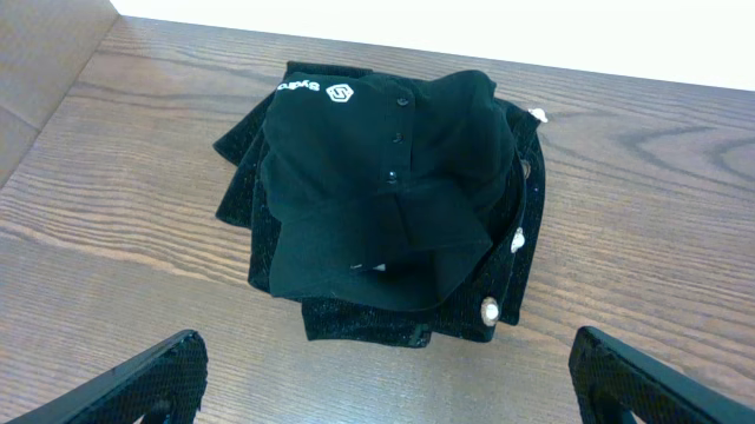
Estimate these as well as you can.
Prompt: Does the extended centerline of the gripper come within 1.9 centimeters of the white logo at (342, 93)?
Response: No.

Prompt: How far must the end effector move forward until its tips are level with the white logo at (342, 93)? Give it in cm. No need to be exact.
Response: 30 centimeters.

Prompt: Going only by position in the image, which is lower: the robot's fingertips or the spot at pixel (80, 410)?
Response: The spot at pixel (80, 410).

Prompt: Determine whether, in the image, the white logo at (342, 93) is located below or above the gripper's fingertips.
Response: Above.

